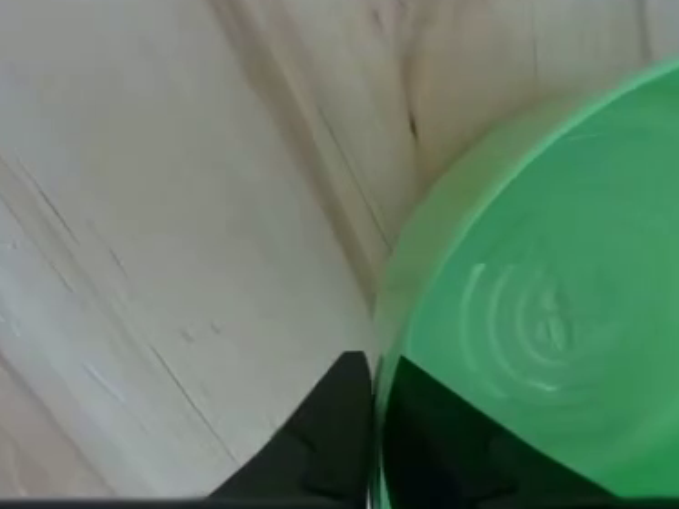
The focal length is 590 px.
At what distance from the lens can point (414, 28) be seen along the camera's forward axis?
0.117 m

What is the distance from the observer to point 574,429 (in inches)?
5.92

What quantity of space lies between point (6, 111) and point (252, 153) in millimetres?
48

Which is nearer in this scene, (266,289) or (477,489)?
(477,489)

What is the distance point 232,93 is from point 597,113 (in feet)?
0.243

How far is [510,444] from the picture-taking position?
7.0 centimetres

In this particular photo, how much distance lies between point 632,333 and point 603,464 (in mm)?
35

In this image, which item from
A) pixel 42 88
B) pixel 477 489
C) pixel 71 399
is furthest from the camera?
pixel 71 399

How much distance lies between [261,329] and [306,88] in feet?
0.177

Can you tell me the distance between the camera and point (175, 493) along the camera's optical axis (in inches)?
5.73

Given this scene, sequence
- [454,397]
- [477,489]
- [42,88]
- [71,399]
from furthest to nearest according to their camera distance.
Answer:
[71,399]
[42,88]
[454,397]
[477,489]

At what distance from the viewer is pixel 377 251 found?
0.131 meters

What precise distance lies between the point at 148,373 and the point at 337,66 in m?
0.080

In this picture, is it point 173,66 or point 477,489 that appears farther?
point 173,66

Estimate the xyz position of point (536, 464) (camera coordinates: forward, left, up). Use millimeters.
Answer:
(65, -22, -23)

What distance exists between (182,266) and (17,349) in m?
0.043

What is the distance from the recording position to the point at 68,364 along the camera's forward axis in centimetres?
13.0

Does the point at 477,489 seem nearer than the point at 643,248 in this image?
Yes

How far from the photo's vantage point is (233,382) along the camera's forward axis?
137 millimetres

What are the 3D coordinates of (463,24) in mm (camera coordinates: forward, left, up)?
(118, -24, 45)

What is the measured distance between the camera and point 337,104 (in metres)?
0.120

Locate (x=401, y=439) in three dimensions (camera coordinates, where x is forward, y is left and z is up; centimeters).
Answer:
(8.3, -0.9, -2.6)

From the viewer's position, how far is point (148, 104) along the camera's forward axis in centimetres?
11.5
